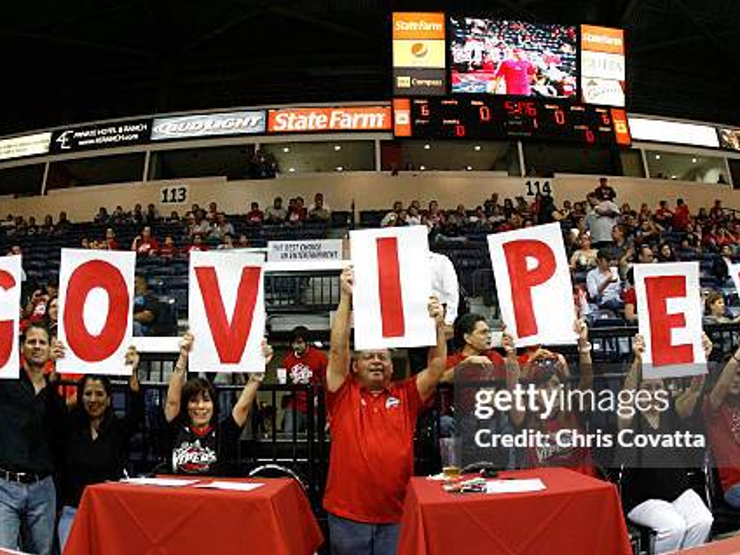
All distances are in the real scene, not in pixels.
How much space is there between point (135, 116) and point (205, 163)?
3109mm

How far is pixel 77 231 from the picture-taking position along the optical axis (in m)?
16.3

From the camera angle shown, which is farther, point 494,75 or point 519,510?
point 494,75

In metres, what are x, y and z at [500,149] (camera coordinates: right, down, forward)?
(4.26, -4.21, 21.38)

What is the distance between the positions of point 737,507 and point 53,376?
4338 mm

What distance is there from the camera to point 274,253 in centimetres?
1104

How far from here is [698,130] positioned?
2111cm

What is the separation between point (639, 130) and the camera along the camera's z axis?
797 inches

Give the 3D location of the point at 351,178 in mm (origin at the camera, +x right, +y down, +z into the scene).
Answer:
(-571, -3015, 19811)

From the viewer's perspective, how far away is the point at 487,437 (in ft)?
13.3

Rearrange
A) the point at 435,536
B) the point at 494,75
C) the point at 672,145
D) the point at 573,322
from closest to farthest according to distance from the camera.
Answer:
the point at 435,536, the point at 573,322, the point at 494,75, the point at 672,145

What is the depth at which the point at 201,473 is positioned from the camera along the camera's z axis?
11.1ft

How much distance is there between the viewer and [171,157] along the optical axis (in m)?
20.8

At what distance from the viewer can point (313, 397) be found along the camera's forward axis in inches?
170

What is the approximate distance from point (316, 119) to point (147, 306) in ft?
42.7

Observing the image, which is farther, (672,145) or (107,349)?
(672,145)

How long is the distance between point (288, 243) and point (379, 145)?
32.9ft

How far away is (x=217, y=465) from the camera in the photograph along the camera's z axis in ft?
11.3

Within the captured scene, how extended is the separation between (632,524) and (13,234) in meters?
17.3

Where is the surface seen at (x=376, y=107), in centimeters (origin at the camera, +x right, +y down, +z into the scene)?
(17, -512, 1956)

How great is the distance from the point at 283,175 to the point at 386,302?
17.2 m

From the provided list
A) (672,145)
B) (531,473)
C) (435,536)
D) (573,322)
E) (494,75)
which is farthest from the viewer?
(672,145)

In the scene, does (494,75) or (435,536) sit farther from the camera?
(494,75)
